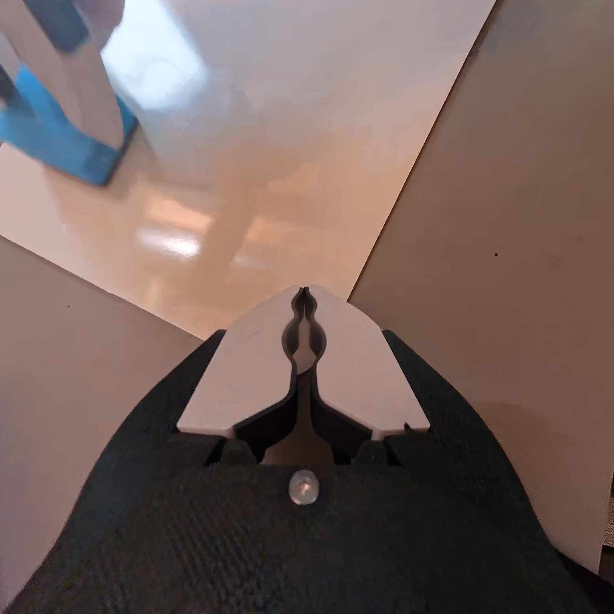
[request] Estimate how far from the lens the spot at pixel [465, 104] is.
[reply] approx. 155 mm
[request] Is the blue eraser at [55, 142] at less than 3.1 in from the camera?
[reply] no
